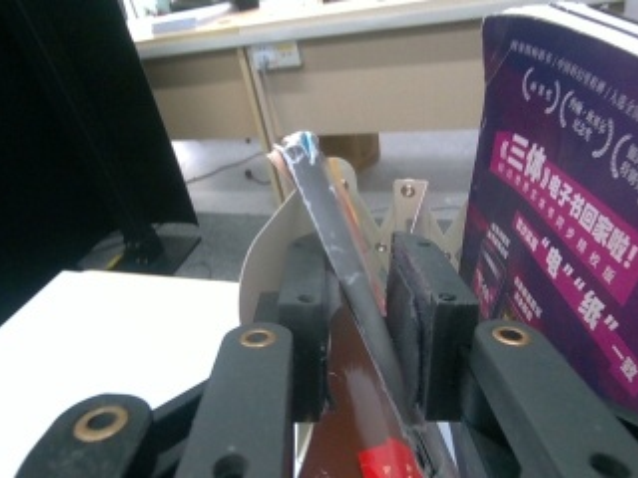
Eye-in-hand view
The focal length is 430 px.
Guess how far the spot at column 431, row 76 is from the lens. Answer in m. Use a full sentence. The spot at column 431, row 76 is at a depth of 1.37 m.
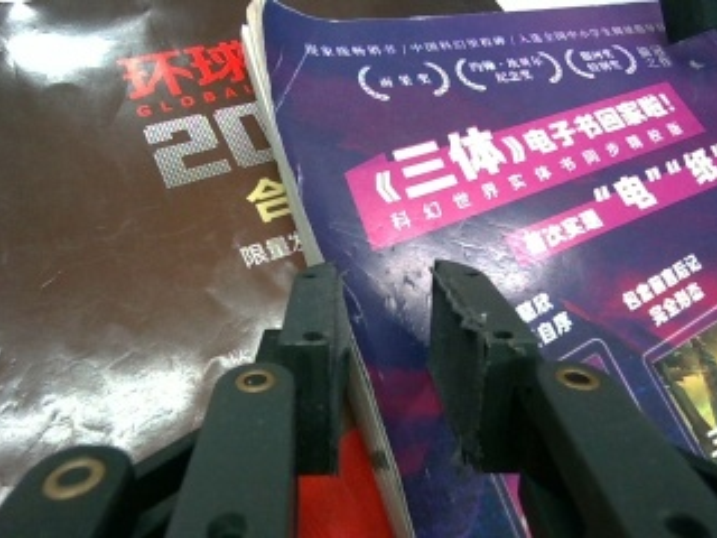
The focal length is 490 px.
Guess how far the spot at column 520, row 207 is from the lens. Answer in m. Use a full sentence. The spot at column 520, row 207 is at a depth of 0.13 m.
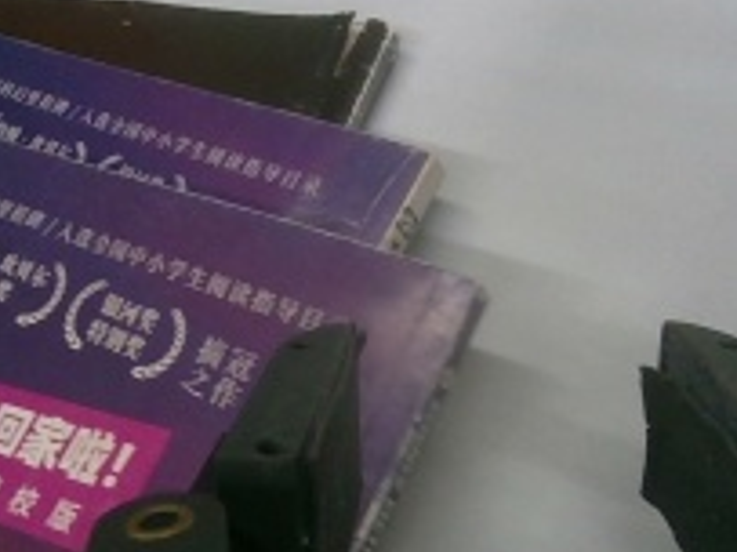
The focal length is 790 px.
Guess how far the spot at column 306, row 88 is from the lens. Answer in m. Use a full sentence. The spot at column 306, row 88 is at a depth of 0.18 m.
